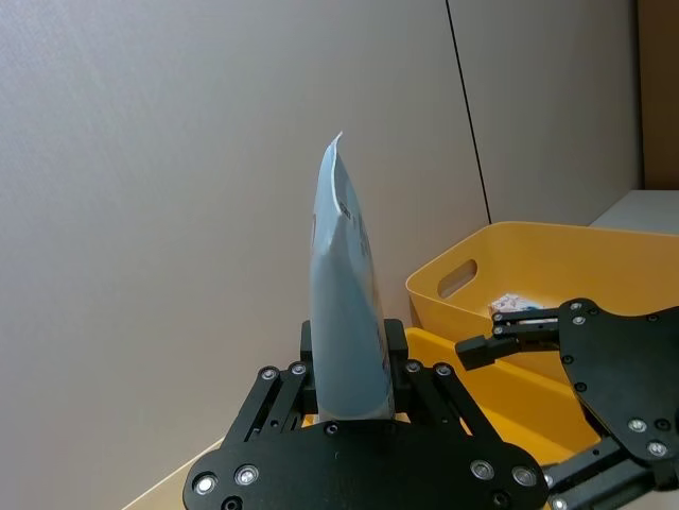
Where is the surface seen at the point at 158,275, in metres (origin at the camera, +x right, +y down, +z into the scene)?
(-0.155, 0.016, 0.358)

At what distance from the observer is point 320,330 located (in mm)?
131

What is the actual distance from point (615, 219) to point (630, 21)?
347 millimetres

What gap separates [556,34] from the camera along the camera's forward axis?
2.017ft

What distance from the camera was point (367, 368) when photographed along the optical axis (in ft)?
0.439

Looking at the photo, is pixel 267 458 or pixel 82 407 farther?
pixel 82 407

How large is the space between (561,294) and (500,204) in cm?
14.9

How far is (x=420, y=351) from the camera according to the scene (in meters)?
0.493

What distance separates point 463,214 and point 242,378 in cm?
35.0

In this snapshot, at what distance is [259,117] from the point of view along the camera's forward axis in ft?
1.268

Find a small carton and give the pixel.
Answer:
(520, 304)

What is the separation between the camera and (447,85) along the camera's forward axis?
1.671ft

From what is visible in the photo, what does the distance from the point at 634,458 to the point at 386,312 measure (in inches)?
14.01

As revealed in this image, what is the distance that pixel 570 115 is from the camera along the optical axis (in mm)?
666

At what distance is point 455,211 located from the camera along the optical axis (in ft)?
1.812

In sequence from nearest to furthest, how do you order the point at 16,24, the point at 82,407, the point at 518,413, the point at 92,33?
the point at 16,24 < the point at 92,33 < the point at 82,407 < the point at 518,413

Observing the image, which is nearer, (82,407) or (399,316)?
(82,407)

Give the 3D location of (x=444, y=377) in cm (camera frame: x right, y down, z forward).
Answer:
(3.9, 4.5, 15.3)
